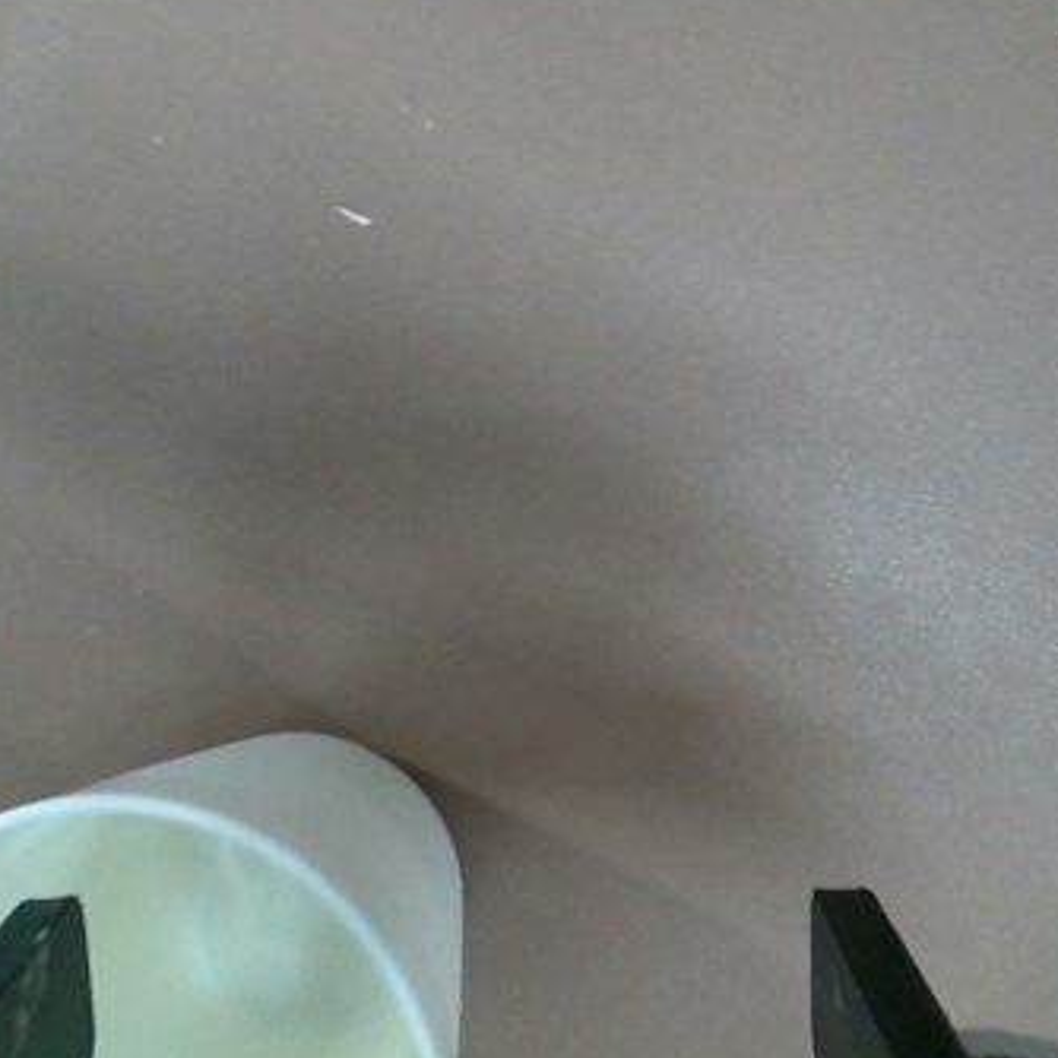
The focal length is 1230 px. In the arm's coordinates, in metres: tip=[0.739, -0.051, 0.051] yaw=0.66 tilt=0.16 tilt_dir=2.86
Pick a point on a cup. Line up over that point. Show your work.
Cup: pixel (327, 951)
Where the gripper would land: (449, 913)
Offset right in the image ≈ -0.029 m
Offset up in the image ≈ -0.024 m
Image right, in the arm's axes = (cos(yaw), sin(yaw)) = (cos(0.66), sin(0.66)) = (0.790, 0.613)
Image up, in the arm's axes = (-sin(yaw), cos(yaw)) = (-0.613, 0.790)
Move = offset right × image right + offset up × image up = -0.029 × (0.790, 0.613) + (-0.024) × (-0.613, 0.790) = (-0.008, -0.037) m
Target = tip + move = (0.739, -0.051) + (-0.008, -0.037) = (0.731, -0.088) m
Distance to move = √((-0.008)² + (-0.037)²) = 0.038 m
Already lined up (within 0.02 m)? 0.038 ≥ 0.02, so no
